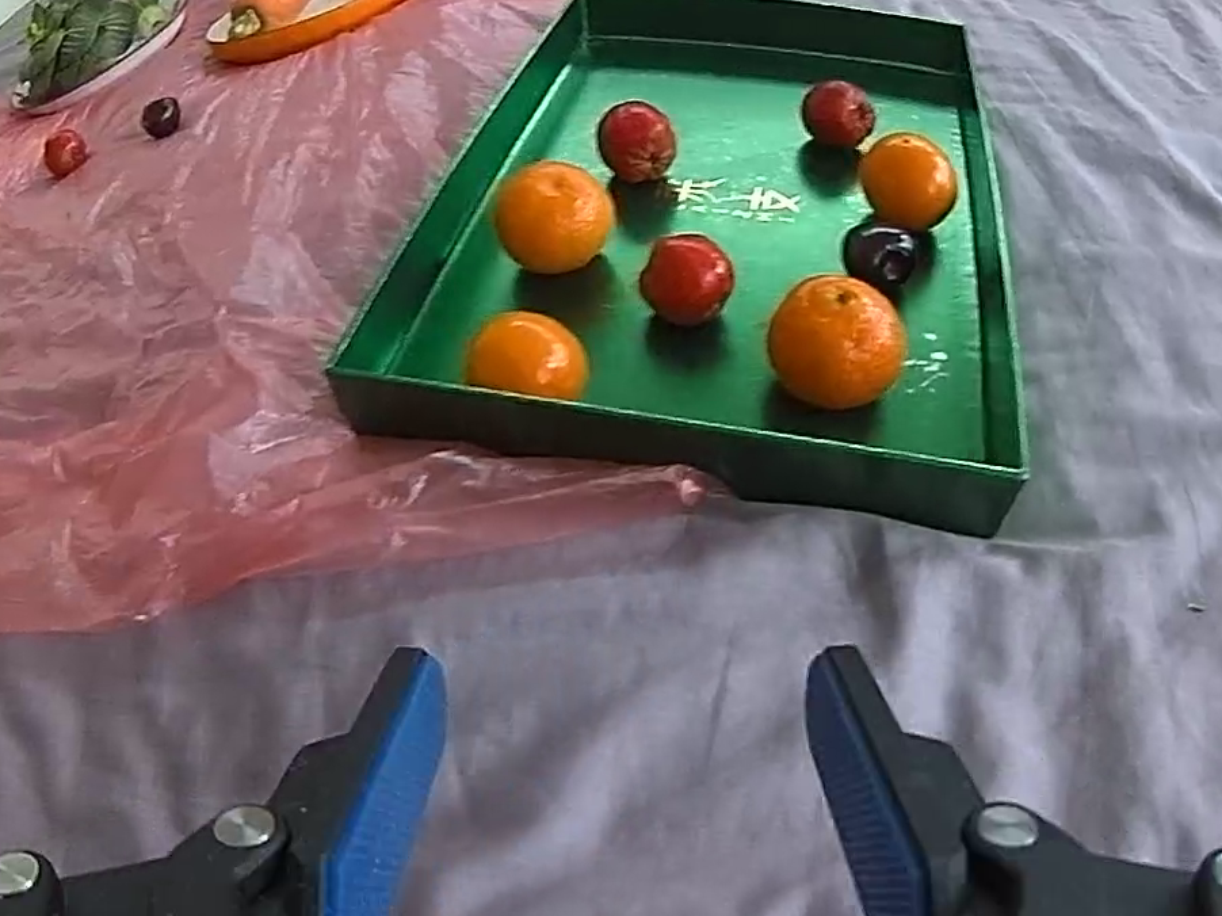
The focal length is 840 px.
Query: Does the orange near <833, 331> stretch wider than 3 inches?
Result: No
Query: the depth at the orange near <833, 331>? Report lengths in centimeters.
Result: Roughly 24.9 centimeters
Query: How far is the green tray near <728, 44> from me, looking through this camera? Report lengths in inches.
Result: Roughly 16.8 inches
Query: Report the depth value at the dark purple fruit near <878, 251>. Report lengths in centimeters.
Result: Roughly 28.8 centimeters
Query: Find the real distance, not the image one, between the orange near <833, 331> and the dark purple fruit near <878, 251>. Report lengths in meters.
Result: Roughly 0.061 meters
